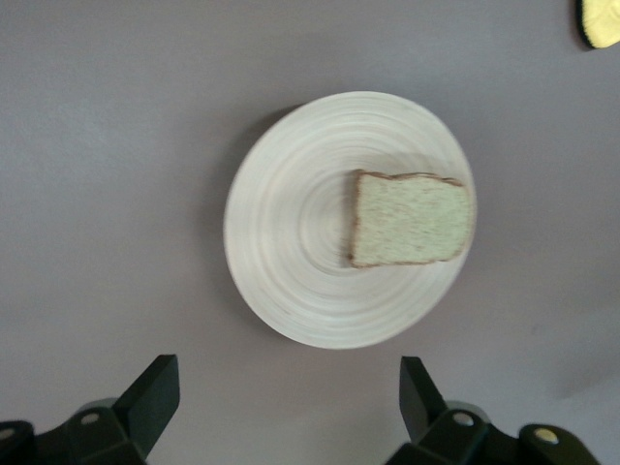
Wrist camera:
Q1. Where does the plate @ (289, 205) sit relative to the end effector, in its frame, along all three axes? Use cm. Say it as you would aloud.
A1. left by two centimetres, up by seven centimetres and forward by twenty-six centimetres

